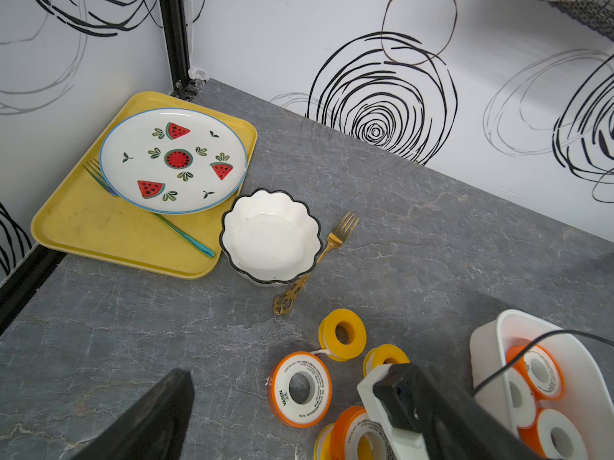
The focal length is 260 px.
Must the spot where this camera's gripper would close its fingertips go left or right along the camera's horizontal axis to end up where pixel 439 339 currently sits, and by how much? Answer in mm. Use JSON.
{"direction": "right", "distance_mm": 202}

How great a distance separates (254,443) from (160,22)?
2.090 feet

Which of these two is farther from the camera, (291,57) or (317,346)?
(291,57)

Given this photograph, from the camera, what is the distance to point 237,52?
0.524m

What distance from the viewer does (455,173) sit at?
0.634 m

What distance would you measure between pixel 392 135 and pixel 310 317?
0.438m

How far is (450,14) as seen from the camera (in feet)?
1.412

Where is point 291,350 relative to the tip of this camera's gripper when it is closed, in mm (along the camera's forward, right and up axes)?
(232, -19, -93)

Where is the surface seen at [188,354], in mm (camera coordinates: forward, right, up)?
(294, -137, -135)

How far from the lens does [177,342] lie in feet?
0.971

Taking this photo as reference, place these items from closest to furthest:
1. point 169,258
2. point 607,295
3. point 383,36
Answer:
point 169,258 → point 383,36 → point 607,295

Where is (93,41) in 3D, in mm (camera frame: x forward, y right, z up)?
(349, -293, 243)

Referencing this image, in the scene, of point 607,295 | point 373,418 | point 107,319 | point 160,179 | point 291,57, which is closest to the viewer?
point 373,418

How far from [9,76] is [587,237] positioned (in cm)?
107.7

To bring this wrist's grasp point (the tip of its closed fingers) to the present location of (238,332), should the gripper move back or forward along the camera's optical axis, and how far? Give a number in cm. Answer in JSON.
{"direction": "forward", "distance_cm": 22.5}

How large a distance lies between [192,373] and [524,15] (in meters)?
0.678

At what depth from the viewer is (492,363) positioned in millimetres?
339

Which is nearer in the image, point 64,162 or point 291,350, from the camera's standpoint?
point 291,350

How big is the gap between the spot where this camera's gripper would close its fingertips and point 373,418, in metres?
0.137

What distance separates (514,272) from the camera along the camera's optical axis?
1.672 ft

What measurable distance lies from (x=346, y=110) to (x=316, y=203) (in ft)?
0.793

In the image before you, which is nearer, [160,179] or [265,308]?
[265,308]

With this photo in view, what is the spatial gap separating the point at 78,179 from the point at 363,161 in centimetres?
48.4

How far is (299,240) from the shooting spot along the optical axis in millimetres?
395

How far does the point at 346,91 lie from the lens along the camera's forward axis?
54.3 cm

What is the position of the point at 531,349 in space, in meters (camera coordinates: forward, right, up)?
(0.394, 0.339, -0.169)

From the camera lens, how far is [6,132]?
27.6 cm
